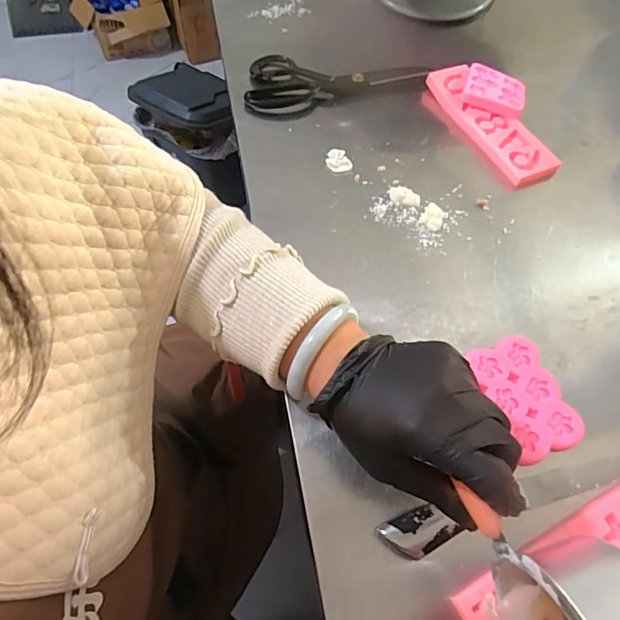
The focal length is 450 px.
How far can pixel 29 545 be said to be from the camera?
245 mm

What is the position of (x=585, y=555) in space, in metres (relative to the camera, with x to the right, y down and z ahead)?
(0.144, 0.129, 0.237)

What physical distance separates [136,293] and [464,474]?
259 millimetres

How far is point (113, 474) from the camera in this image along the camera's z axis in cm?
30.0

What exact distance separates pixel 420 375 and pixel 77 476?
0.22 metres

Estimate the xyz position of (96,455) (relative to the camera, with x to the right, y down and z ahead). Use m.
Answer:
(-0.142, 0.097, 0.295)

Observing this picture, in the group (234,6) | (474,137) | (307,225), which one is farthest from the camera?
(234,6)

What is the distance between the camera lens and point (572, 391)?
376 mm

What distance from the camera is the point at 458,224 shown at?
0.45 m

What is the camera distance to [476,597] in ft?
0.96

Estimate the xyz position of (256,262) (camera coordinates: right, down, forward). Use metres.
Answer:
(-0.039, -0.035, 0.335)

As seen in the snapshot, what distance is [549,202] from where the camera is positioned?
1.524ft

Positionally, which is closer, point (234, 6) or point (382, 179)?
point (382, 179)

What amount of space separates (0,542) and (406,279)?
0.35 metres

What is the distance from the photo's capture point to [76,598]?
0.906ft

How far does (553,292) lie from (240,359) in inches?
11.37

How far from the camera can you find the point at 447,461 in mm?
239

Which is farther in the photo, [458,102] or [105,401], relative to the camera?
[458,102]

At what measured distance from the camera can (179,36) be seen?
165.1cm

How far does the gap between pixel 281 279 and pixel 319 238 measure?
4.62 inches

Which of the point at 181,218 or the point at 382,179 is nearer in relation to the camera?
the point at 181,218

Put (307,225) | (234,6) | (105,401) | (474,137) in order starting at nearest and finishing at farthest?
(105,401)
(307,225)
(474,137)
(234,6)

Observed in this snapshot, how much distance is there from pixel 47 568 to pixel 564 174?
1.817ft
